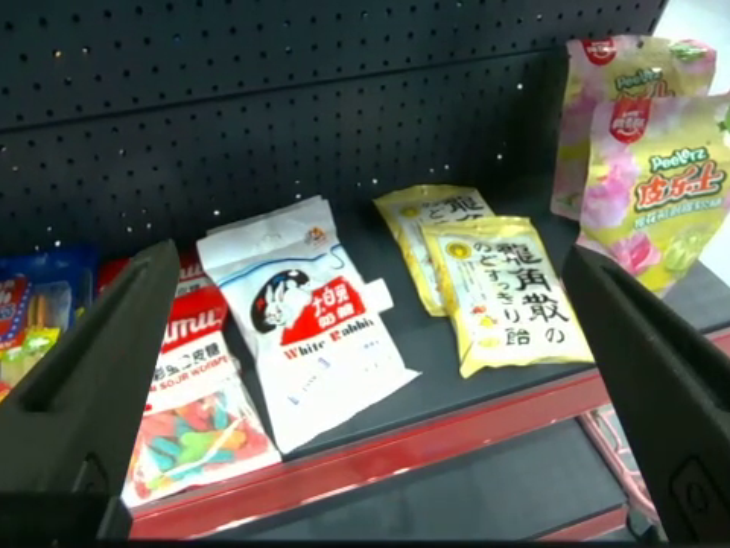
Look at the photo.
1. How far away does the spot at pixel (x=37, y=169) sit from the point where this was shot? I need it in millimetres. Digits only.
451
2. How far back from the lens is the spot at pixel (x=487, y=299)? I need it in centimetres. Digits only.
49.4
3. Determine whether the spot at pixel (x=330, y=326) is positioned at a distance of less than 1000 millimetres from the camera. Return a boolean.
true
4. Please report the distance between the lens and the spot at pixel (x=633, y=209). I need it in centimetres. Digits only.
47.1
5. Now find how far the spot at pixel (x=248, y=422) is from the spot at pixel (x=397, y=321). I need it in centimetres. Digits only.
17.7
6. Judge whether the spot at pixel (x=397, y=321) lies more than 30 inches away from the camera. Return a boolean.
false
